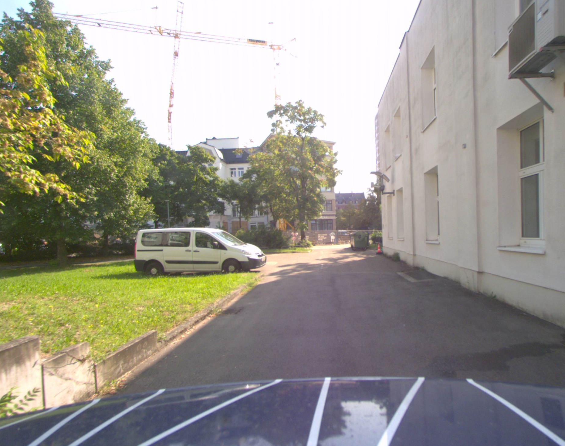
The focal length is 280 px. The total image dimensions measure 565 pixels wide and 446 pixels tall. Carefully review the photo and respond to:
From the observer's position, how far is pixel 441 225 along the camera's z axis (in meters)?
8.31

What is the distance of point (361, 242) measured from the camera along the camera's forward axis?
63.0 feet

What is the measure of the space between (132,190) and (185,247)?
8.00m

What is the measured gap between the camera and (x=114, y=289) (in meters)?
8.58

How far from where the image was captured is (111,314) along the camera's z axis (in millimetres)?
5495

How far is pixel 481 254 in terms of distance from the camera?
511 cm

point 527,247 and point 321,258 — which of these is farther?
point 321,258

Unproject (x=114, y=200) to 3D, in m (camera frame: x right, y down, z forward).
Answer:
(-9.71, -1.24, 18.69)

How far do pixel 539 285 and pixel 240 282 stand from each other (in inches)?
288

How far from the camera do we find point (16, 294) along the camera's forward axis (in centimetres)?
701

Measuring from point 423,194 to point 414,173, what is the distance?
1.14m

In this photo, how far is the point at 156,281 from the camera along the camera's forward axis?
9.84 m

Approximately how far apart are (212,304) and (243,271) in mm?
4003

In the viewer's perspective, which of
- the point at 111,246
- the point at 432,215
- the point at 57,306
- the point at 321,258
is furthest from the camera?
the point at 111,246

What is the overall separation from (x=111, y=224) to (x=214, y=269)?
9.10m

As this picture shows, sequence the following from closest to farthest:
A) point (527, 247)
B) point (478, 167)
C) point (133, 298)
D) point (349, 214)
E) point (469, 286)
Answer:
point (527, 247) < point (478, 167) < point (469, 286) < point (133, 298) < point (349, 214)

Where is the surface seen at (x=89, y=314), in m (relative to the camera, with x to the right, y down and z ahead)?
(-3.36, 1.67, 5.54)

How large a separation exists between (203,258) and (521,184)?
9.83 m

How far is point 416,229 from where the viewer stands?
9.45 metres

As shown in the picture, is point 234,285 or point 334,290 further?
point 234,285

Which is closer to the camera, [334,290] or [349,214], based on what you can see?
[334,290]

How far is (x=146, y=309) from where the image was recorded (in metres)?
6.19

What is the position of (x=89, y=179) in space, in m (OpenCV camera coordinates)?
(-10.00, -2.25, 17.04)
